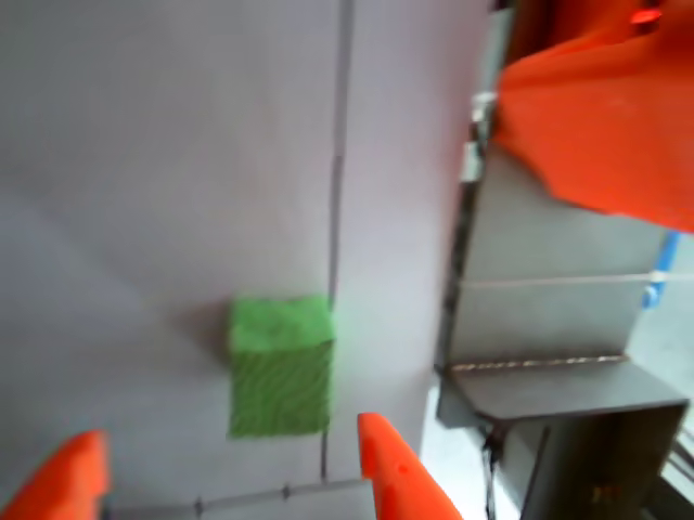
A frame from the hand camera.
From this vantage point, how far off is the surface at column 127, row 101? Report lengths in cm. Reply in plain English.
The z-distance from the camera to the surface at column 127, row 101 is 10.7 cm.
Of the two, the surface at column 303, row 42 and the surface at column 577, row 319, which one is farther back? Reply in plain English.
Out of the surface at column 303, row 42 and the surface at column 577, row 319, the one further from the camera is the surface at column 577, row 319.
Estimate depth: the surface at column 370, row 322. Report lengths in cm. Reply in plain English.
The surface at column 370, row 322 lies at roughly 14.4 cm from the camera.
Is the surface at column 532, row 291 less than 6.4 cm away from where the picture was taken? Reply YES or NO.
NO.
